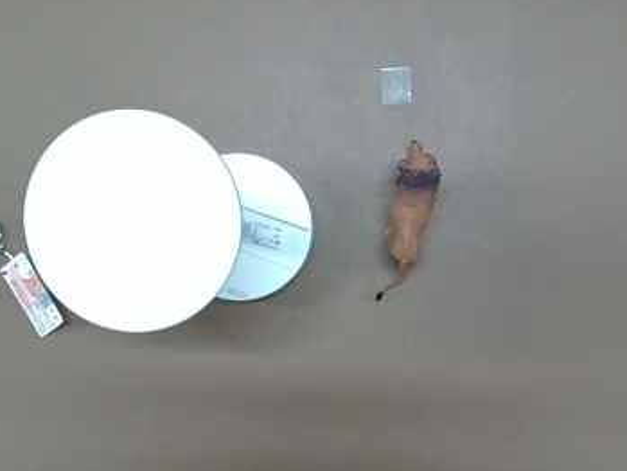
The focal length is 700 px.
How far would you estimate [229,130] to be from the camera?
0.591 meters

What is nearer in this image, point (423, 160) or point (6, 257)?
point (423, 160)

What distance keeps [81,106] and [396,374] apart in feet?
1.141

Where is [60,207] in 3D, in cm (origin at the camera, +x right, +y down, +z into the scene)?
(-13.3, -1.4, 37.2)

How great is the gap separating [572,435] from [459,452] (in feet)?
0.322

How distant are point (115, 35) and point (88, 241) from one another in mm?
283

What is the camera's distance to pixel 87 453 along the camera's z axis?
601 mm

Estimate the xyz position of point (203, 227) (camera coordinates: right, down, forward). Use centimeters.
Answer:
(-5.7, -0.4, 36.7)

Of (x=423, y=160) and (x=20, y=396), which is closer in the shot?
(x=423, y=160)

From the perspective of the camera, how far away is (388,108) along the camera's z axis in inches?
23.02

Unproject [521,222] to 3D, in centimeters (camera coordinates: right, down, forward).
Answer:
(17.5, -1.1, 58.1)

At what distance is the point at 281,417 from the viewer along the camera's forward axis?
0.592m

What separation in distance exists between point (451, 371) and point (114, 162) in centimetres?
34.5

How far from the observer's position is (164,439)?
1.961 feet

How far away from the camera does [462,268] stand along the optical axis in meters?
0.583

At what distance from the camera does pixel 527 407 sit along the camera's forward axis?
0.582 m

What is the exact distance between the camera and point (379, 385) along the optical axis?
23.15 inches

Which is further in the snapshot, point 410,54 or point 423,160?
point 410,54

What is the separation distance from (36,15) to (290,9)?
21.1 cm

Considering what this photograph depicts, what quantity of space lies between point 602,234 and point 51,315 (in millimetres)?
471

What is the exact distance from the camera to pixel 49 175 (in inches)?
14.62
